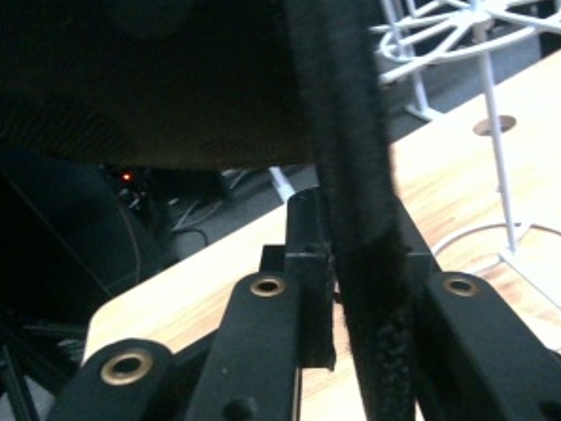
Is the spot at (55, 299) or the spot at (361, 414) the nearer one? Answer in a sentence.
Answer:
In this photo, of the spot at (55, 299) and the spot at (361, 414), the one closer to the camera is the spot at (361, 414).
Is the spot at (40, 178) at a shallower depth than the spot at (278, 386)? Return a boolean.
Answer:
false
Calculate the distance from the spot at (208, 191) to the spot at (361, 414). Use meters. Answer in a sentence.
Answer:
The direct distance between the spot at (208, 191) and the spot at (361, 414) works out to 1.62 m.
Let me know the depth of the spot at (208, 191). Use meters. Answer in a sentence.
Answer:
The depth at the spot at (208, 191) is 1.83 m.
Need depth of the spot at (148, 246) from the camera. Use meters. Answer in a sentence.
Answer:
Measured from the camera, the spot at (148, 246) is 1.46 m away.
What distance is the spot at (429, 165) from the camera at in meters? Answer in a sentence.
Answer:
Measured from the camera, the spot at (429, 165) is 0.48 m away.
